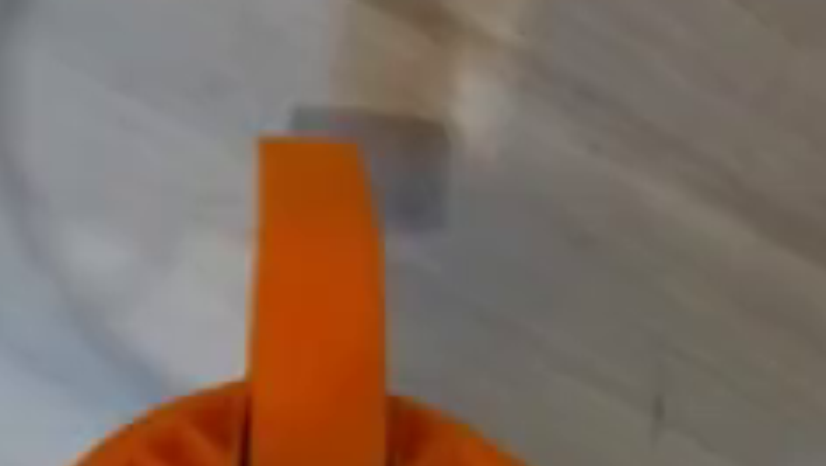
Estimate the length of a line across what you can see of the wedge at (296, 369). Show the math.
Physical size ≈ 2.0 cm
Endpoints: (246, 369), (386, 369)
Apparent size = 386 − 246 = 140 px
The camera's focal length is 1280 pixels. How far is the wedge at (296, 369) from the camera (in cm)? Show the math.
Depth = focal length × physical size ÷ apparent size = 1280 × 2.0 ÷ 140 = 18.3 cm
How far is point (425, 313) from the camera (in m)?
0.28
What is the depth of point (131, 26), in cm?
25.4
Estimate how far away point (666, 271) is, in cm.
26.3
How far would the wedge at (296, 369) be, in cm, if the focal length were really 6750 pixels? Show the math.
Depth = focal length × physical size ÷ apparent size = 6750 × 2.0 ÷ 140 = 96.4 cm
